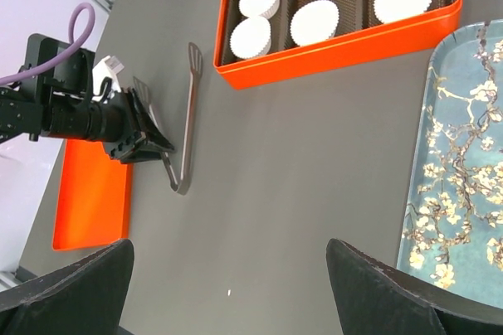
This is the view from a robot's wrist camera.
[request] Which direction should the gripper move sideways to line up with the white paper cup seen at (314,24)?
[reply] right
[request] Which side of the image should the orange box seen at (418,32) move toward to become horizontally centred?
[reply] left
